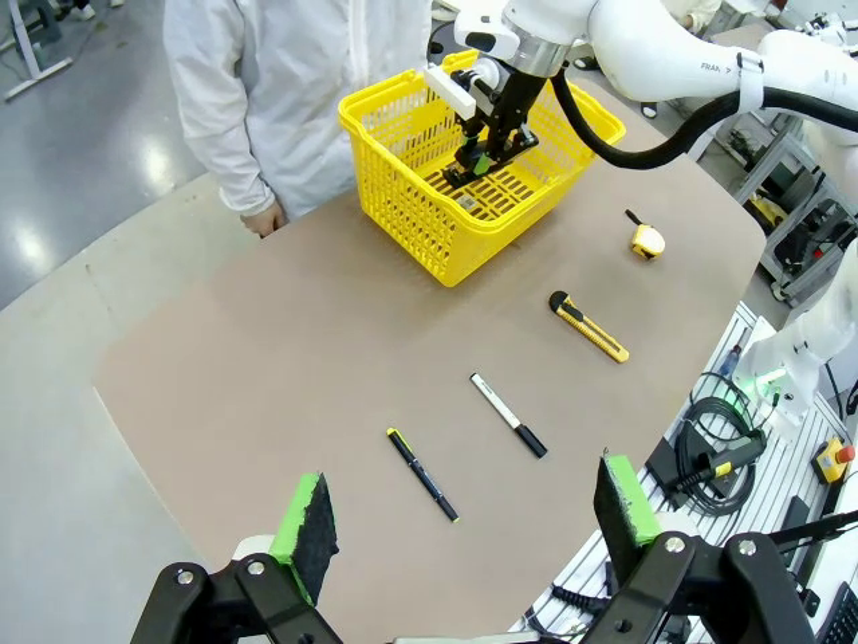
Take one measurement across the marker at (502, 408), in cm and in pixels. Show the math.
True span ≈ 13.7 cm
Opposite edges: (472, 374), (543, 455)
Apparent span = √((543 - 472)² + (455 - 374)²) = 108 px
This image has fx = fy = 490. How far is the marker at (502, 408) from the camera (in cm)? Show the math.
Distance = focal length × true span / apparent span = 490 × 13.7 / 108 = 62.2 cm
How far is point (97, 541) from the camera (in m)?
1.115
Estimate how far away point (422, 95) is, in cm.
63.6
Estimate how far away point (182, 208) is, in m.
1.731
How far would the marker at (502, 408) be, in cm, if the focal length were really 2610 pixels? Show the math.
Distance = focal length × true span / apparent span = 2610 × 13.7 / 108 = 331.1 cm
